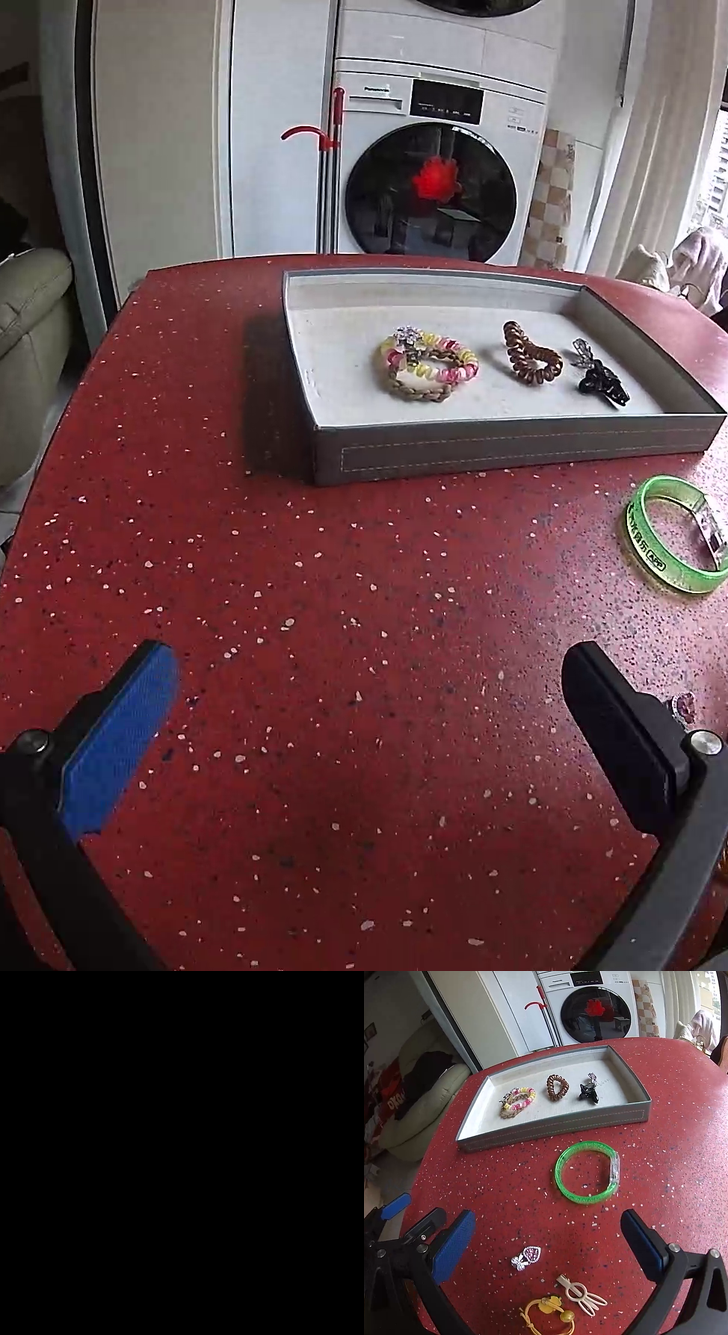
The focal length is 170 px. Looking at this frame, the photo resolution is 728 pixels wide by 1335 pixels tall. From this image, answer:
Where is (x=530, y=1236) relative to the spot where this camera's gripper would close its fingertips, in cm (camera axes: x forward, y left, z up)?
(4.1, 1.9, -4.6)

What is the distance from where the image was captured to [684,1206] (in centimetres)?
13.1

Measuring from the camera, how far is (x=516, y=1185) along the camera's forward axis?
211 mm

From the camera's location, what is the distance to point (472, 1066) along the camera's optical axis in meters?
1.001

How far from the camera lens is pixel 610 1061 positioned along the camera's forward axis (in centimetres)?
31.2

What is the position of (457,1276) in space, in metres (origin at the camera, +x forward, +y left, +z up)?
(0.157, 0.116, -0.157)

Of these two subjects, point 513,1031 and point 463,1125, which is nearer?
point 463,1125

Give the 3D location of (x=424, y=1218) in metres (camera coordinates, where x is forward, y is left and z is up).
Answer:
(0.123, 0.115, -0.060)

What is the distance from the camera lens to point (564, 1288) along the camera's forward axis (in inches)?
4.96

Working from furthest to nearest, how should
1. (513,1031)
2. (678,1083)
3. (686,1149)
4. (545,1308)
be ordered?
(513,1031) → (678,1083) → (686,1149) → (545,1308)

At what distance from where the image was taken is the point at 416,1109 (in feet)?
2.824

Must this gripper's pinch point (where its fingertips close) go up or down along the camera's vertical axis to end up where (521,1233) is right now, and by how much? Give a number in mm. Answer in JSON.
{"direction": "down", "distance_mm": 45}

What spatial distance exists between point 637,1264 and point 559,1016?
130.7 centimetres

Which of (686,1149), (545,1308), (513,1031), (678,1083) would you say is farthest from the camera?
(513,1031)

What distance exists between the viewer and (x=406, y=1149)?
1.039 m

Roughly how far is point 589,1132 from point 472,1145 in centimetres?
17.8

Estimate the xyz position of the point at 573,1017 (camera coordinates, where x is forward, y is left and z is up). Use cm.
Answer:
(90.2, -18.5, 94.1)

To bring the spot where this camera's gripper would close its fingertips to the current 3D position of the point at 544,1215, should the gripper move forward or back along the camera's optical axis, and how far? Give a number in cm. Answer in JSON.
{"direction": "forward", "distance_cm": 5.1}

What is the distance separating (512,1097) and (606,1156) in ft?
0.699

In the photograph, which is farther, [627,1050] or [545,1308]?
[627,1050]

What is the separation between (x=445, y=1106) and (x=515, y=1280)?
0.994 metres

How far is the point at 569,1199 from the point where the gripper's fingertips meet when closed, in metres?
0.058

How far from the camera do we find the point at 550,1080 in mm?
278

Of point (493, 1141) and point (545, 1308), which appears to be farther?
point (493, 1141)

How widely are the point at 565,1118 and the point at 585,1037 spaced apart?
3.856 ft

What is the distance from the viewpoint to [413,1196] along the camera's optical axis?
274mm

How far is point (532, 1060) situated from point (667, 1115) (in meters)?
0.291
